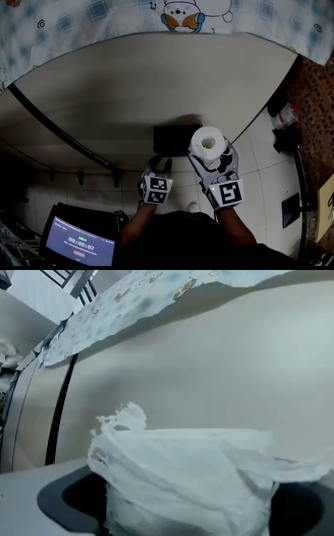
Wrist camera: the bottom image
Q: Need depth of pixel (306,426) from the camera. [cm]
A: 13.3 centimeters
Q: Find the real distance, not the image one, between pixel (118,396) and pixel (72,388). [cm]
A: 31.1 centimeters
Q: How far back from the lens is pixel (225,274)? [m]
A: 0.221 meters
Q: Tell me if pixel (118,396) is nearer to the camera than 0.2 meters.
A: no
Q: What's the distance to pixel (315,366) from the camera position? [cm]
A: 13.6 centimeters
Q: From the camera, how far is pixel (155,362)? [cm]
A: 30.5 centimeters
